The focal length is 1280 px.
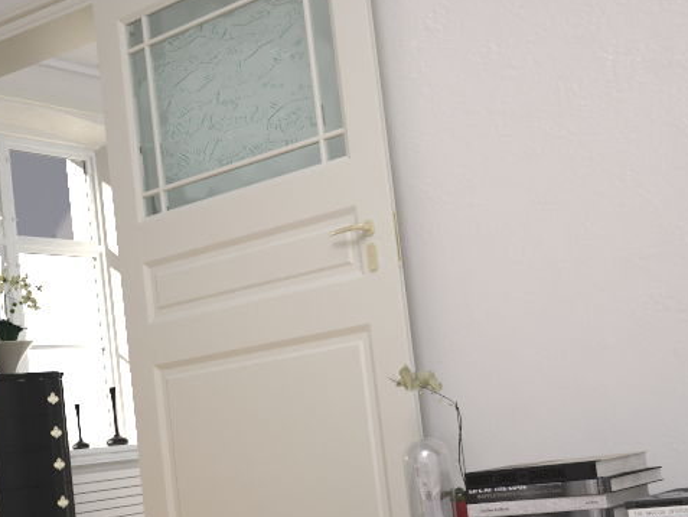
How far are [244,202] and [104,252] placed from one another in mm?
5106

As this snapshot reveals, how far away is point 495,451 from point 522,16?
1.13 m

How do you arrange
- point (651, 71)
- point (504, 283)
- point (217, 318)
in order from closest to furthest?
point (651, 71)
point (504, 283)
point (217, 318)

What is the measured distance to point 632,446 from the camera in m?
3.09

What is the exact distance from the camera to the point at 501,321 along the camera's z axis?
10.9ft

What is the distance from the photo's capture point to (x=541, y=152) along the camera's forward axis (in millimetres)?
3280

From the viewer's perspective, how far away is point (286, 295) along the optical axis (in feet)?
11.7

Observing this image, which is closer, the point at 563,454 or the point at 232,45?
the point at 563,454

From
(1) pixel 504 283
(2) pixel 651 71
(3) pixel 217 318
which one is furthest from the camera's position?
(3) pixel 217 318

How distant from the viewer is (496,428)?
331 cm

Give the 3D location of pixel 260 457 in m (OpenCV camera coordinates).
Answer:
(-0.24, 0.56, 3.61)

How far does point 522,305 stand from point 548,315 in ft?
0.26

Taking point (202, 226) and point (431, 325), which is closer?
point (431, 325)

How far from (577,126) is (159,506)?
67.5 inches

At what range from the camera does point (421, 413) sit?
3447 millimetres

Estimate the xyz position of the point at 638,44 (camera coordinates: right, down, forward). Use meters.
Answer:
(0.72, -0.52, 3.14)

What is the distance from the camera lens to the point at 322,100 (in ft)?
11.5

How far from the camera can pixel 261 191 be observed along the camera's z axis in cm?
363

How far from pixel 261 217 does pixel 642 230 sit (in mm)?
1095

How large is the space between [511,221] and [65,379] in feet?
17.8

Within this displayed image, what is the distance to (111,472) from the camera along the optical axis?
25.2 feet

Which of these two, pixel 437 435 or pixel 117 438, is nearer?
pixel 437 435

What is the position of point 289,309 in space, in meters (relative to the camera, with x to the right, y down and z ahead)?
(-0.15, 0.14, 3.55)
